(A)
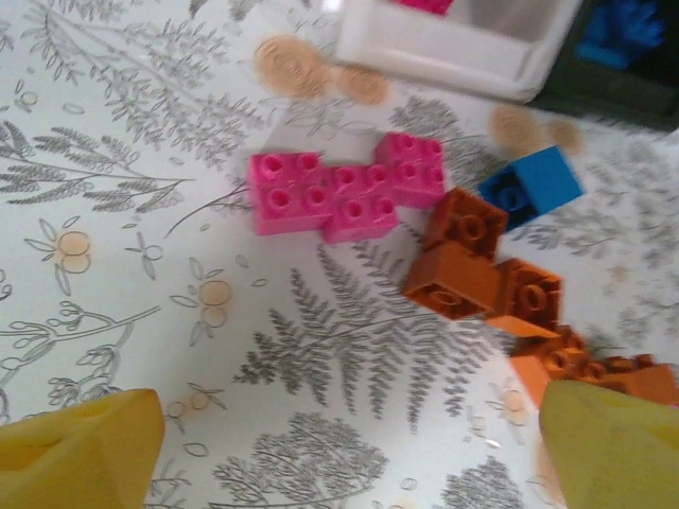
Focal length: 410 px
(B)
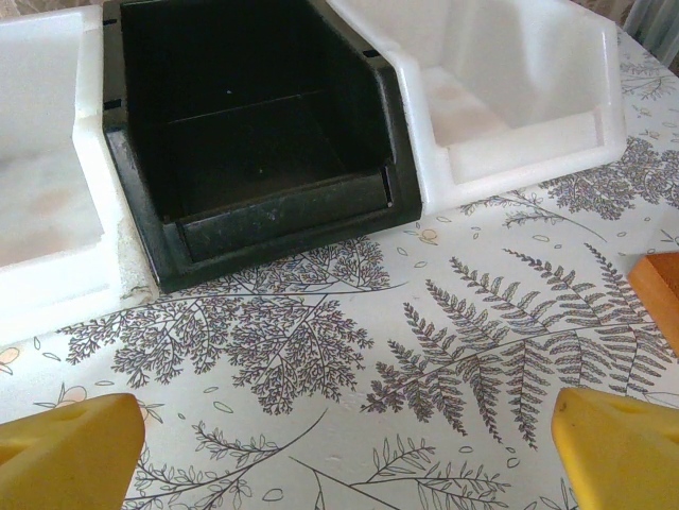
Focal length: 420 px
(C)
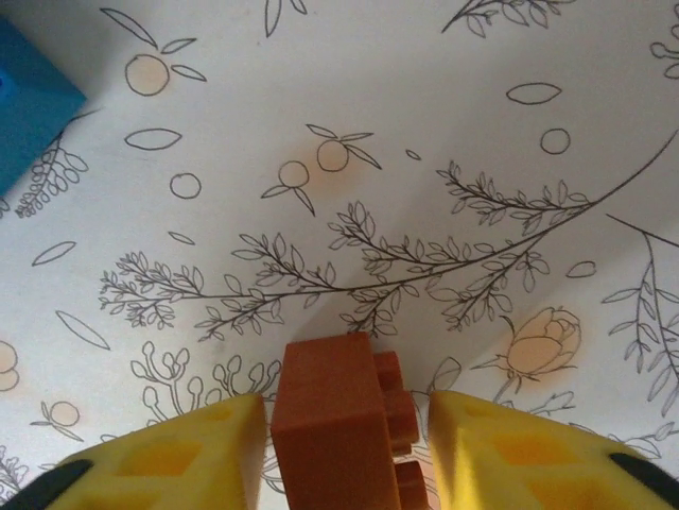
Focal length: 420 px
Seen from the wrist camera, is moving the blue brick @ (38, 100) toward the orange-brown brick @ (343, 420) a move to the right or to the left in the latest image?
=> Right.
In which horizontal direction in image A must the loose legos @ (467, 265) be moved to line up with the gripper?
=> Left.
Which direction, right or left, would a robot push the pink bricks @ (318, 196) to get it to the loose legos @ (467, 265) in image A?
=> Right.
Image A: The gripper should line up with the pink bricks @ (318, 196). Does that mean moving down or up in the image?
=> Up.
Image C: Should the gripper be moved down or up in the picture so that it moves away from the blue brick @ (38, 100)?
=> Down.
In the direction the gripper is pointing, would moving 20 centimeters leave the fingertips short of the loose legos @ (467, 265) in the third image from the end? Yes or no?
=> No.
